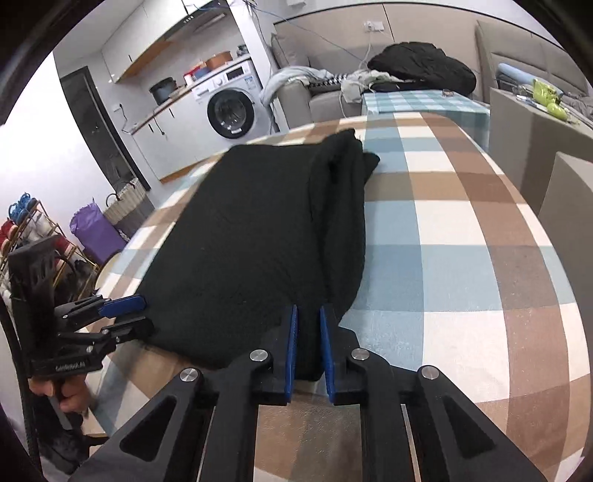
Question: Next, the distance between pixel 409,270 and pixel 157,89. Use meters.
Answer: 2.814

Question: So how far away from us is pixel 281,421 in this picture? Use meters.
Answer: 0.118

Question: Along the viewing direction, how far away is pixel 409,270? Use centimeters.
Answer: 16.7

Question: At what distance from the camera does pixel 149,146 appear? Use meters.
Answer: 2.092

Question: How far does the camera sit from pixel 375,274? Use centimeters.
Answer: 17.6

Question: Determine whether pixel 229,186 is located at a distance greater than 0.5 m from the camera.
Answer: no

